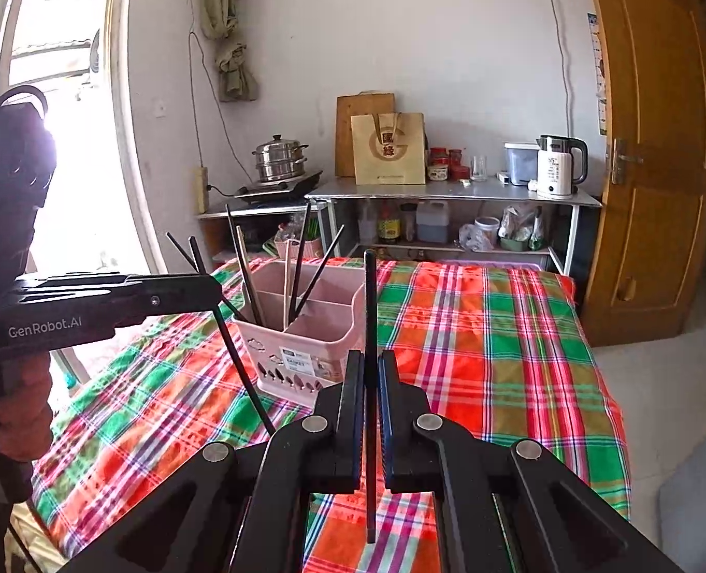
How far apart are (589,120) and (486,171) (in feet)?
2.180

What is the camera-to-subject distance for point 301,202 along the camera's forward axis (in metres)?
1.330

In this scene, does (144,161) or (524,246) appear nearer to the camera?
(144,161)

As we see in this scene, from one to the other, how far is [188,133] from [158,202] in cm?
38.7

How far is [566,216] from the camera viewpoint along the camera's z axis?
3.821ft

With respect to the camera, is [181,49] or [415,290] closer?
[415,290]

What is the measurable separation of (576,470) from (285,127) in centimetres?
187.4

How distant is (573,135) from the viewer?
1.168 m

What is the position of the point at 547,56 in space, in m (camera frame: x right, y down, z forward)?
(0.923, -1.111, 1.015)

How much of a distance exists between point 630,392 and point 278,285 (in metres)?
1.469

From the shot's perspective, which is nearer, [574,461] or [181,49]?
[574,461]

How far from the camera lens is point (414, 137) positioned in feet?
4.002

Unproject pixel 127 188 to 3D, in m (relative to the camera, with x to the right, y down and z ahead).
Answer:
(-1.037, -0.439, 1.138)

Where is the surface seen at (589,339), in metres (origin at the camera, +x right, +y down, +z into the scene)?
(1.131, 0.264, 1.209)

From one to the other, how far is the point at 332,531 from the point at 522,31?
72.18 inches

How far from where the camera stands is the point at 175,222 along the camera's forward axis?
53.72 inches

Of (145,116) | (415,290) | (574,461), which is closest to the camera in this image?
(574,461)

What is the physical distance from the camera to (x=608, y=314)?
1.120 m

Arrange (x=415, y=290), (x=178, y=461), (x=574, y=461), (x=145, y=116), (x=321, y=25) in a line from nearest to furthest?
1. (x=574, y=461)
2. (x=178, y=461)
3. (x=415, y=290)
4. (x=145, y=116)
5. (x=321, y=25)

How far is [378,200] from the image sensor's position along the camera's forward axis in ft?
4.952

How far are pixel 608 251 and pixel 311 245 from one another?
1.293 m

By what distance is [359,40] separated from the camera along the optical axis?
1.277m

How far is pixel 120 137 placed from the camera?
40.71 inches
